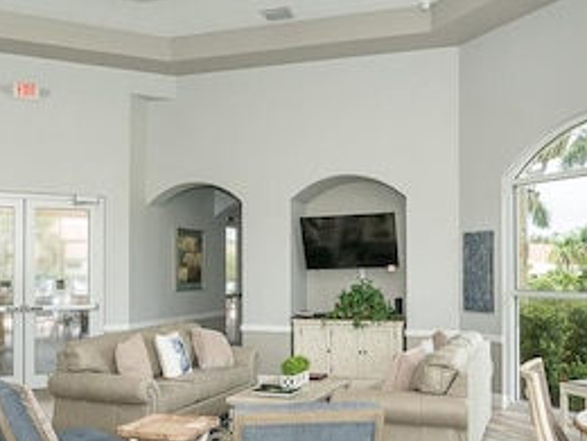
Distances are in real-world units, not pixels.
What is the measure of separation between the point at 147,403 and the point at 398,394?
6.42 ft

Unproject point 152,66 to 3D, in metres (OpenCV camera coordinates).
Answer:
(-1.61, -1.74, 8.09)

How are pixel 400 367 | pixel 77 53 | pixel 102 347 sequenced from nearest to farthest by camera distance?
1. pixel 400 367
2. pixel 102 347
3. pixel 77 53

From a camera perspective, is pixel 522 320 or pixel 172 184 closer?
pixel 522 320

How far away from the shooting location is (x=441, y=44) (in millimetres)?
7329

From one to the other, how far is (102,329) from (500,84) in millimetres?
5079

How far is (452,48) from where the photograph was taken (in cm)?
742

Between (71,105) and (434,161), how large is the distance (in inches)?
162

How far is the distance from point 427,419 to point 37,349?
5.11m

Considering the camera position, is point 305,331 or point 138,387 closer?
point 138,387

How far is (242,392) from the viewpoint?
5922 millimetres

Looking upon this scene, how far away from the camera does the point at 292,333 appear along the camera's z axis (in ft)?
26.2

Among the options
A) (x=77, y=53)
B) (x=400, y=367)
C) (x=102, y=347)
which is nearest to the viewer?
(x=400, y=367)

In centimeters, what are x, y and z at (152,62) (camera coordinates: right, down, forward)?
(-158, -175, 794)

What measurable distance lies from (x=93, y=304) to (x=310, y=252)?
2631 mm

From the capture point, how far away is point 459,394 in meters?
4.33

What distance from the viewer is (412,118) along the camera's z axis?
758 centimetres

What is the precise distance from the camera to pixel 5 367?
7.63 m

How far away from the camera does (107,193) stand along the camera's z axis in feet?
26.8

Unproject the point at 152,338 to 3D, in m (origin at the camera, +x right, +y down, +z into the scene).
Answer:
(-1.29, 1.09, 6.32)

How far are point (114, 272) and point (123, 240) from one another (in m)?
0.39

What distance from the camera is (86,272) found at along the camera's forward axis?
8064 millimetres
